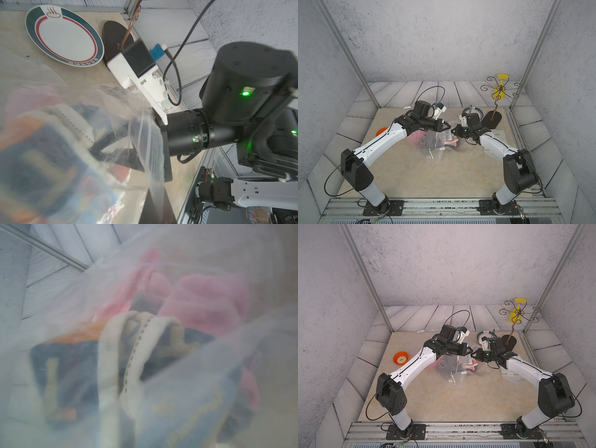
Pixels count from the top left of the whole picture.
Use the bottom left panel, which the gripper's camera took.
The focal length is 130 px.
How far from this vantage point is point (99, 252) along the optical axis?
490 mm

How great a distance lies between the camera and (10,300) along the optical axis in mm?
476

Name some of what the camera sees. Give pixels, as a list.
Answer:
- pink cloth (208, 301)

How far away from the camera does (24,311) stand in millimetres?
513

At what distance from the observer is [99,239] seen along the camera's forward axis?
437 millimetres

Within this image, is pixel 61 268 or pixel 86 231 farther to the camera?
pixel 61 268

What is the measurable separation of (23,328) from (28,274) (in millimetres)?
205

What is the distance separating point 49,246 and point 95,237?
8.77 inches

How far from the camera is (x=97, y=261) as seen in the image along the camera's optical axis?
1.713 feet

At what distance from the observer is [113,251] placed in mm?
461

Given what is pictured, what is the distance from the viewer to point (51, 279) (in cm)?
53.8

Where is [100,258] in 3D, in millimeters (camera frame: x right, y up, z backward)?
(-202, 293, -513)

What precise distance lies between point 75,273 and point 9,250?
8.61 inches

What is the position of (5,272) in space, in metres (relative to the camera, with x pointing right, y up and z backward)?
(-0.542, 0.224, -0.456)

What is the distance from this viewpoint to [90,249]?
0.484m

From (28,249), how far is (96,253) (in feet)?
0.891

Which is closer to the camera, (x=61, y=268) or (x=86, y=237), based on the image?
(x=86, y=237)
